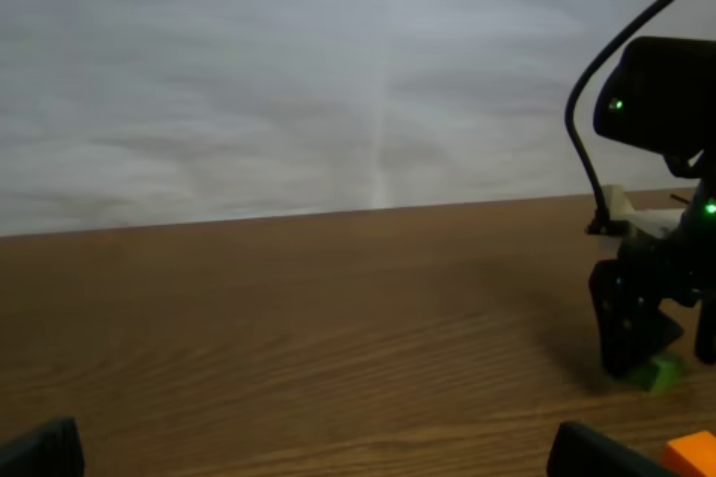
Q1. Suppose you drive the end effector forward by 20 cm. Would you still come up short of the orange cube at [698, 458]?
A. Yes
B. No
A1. B

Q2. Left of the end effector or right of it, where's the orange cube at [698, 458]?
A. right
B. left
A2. A

